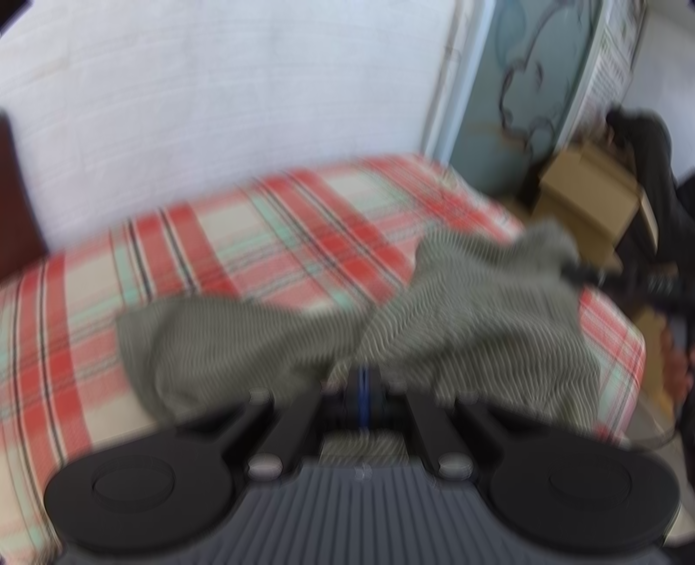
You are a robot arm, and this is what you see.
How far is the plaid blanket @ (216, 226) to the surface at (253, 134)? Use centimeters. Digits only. 18.4
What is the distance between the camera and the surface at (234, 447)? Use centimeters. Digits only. 6.7
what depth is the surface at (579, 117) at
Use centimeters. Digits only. 109.7
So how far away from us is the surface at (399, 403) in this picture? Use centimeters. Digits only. 9.6
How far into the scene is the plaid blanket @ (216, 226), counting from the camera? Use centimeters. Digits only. 38.6
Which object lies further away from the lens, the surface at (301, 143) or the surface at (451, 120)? surface at (451, 120)
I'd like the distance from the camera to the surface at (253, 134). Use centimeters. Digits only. 45.8
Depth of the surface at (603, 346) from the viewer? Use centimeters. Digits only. 34.8
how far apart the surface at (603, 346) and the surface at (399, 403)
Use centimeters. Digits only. 40.7
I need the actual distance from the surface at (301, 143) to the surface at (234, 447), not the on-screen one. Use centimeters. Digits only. 55.8
